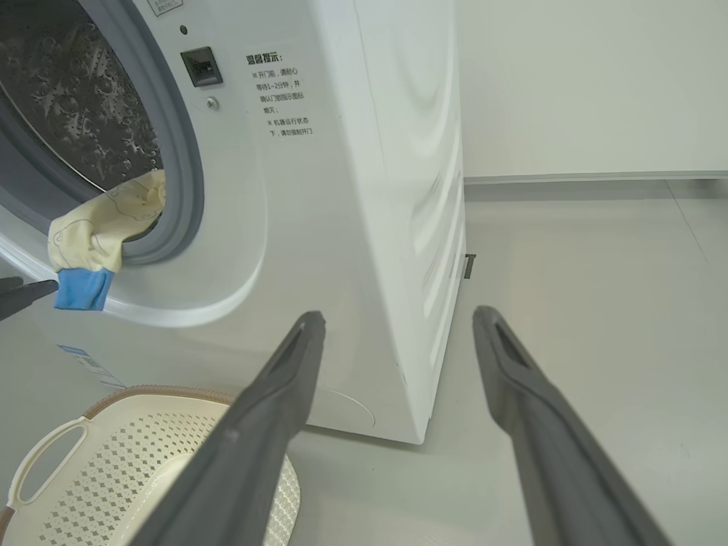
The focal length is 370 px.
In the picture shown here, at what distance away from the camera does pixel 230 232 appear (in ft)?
1.097

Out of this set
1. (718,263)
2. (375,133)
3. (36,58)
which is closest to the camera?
(375,133)

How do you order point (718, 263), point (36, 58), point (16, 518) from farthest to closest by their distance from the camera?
point (718, 263) → point (36, 58) → point (16, 518)

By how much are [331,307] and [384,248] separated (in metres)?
0.079

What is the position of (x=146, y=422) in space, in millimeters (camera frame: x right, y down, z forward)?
(-286, 198, 519)

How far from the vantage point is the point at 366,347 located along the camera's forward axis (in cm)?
35.4

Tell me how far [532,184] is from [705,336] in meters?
0.518

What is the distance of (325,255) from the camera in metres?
0.290

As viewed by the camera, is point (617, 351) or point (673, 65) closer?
point (617, 351)

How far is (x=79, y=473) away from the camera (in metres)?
0.469

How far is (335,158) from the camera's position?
0.757 feet

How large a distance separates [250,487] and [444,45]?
0.478m

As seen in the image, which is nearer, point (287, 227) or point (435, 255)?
point (287, 227)

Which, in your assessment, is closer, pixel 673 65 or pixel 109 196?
pixel 109 196

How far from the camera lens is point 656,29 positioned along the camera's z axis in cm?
60.3

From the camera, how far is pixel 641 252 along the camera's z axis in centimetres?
66.7

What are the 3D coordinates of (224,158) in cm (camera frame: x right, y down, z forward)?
(-10.1, -8.4, 28.3)

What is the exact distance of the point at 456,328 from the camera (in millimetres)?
616

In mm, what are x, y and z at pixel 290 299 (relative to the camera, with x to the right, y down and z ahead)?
(-64, 24, 342)

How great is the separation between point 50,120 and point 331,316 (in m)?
0.434

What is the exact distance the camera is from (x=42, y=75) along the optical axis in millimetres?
478

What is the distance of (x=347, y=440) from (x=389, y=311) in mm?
287

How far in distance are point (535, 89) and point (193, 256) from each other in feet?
2.314
